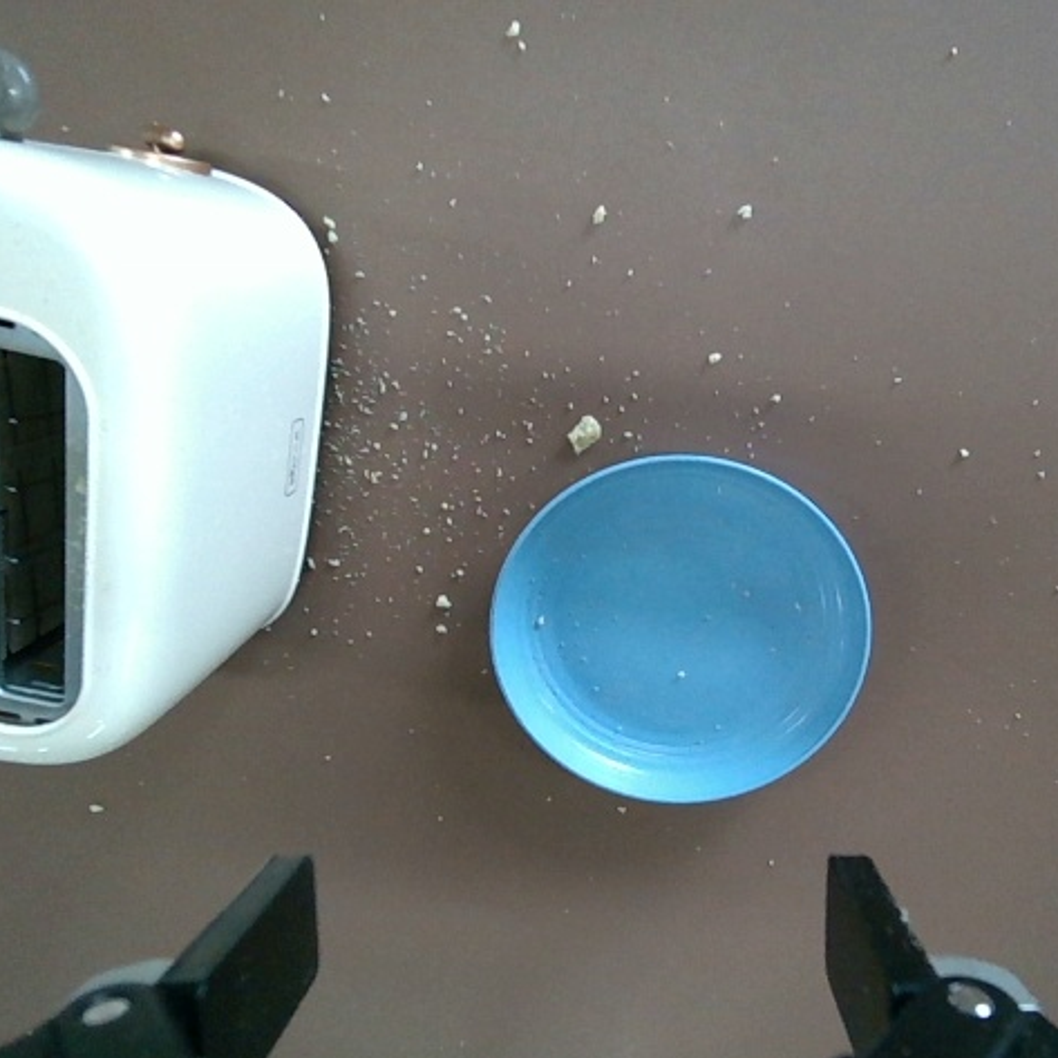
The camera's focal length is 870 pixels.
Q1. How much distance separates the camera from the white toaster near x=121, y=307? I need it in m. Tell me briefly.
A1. The white toaster near x=121, y=307 is at a depth of 0.271 metres.

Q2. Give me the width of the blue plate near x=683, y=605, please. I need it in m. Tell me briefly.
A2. The width of the blue plate near x=683, y=605 is 0.195 metres.

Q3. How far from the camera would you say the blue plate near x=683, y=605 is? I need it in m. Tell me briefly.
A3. The blue plate near x=683, y=605 has a depth from the camera of 0.462 metres.

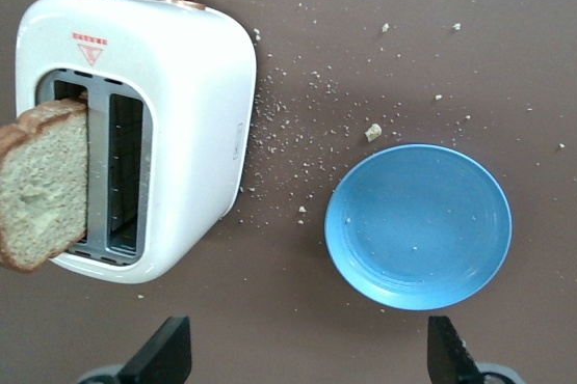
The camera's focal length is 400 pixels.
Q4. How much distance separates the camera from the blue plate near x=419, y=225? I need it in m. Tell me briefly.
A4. The blue plate near x=419, y=225 is at a depth of 0.448 metres.

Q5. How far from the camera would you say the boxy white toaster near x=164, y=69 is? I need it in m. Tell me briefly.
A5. The boxy white toaster near x=164, y=69 has a depth from the camera of 0.266 metres.

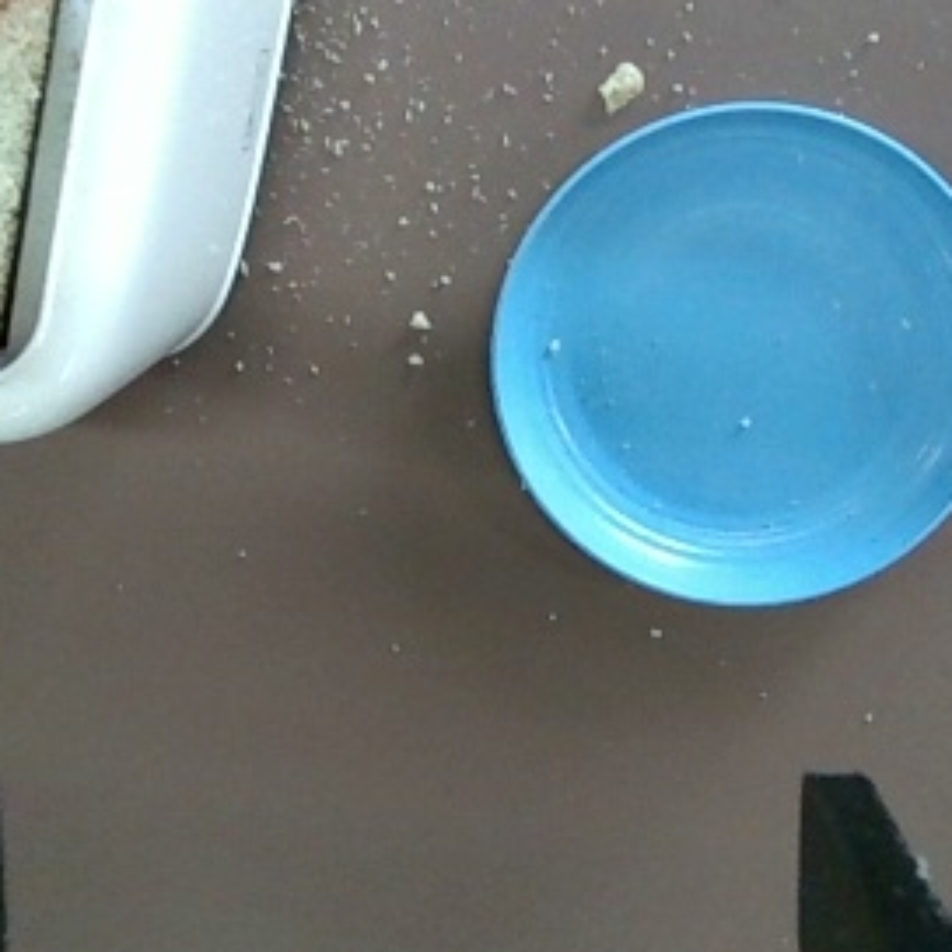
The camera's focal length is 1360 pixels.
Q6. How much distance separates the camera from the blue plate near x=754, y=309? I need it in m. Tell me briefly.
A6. The blue plate near x=754, y=309 is at a depth of 0.530 metres.

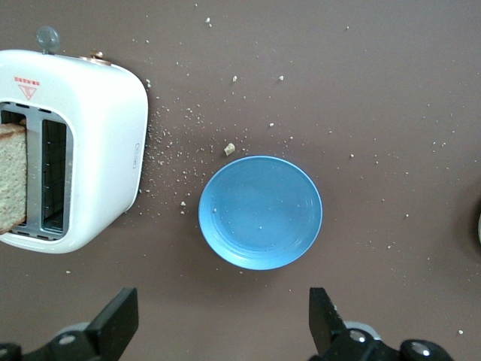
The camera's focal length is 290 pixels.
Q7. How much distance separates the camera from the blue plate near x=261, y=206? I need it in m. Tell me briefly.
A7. The blue plate near x=261, y=206 is at a depth of 0.479 metres.

